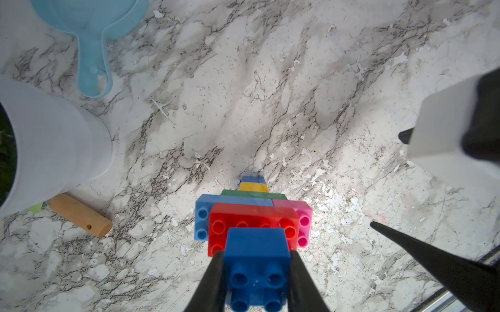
**Question:** If the camera were pointing due north, would the wooden handle be west or east of the separate dark blue brick seen at (257, 252)?
**Answer:** West.

**Question:** Which way would you flick the wooden handle, right or left from the camera's view, to shrink its gap to the red block seen at (228, 215)?
**Answer:** Right.

**Question:** Would the wooden handle need a longer hook than the separate dark blue brick seen at (257, 252) to pull it in to the camera?
**Answer:** Yes.

**Question:** If this scene were split into depth-ordered layers for compositing, would the layer for the separate dark blue brick seen at (257, 252) sit above the layer for the wooden handle?
**Answer:** Yes.

